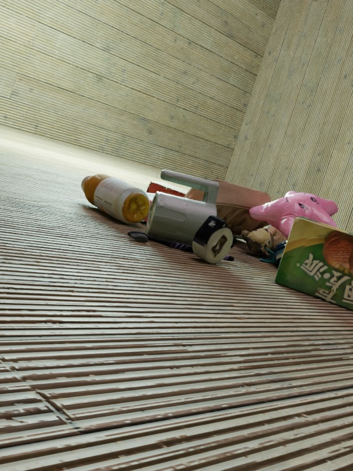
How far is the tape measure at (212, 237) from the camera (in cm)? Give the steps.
Edge pixels: (223, 220), (203, 260)
Actual span across the line of sight ≈ 7.1 cm
Span in the image = √((223 − 203)² + (260 − 220)²) = 45 px
Focal length ≈ 600 px
Distance = focal length × actual span ÷ span in the image = 600 × 7.1 ÷ 45 = 94.7 cm
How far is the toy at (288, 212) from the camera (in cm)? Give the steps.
Edge pixels: (256, 220), (331, 200)
Actual span across the line of sight ≈ 15.9 cm
Span in the image = √((331 − 256)² + (220 − 200)²) = 78 px
Distance = focal length × actual span ÷ span in the image = 600 × 15.9 ÷ 78 = 122.3 cm
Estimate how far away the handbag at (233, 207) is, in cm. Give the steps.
Edge pixels: (185, 195), (266, 223)
Actual span across the line of sight ≈ 18.5 cm
Span in the image = √((266 − 185)² + (223 − 195)²) = 86 px
Distance = focal length × actual span ÷ span in the image = 600 × 18.5 ÷ 86 = 129.1 cm
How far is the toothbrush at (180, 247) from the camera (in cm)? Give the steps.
Edge pixels: (127, 234), (233, 257)
Actual span across the line of sight ≈ 17.6 cm
Span in the image = √((233 − 127)² + (257 − 234)²) = 108 px
Distance = focal length × actual span ÷ span in the image = 600 × 17.6 ÷ 108 = 97.8 cm
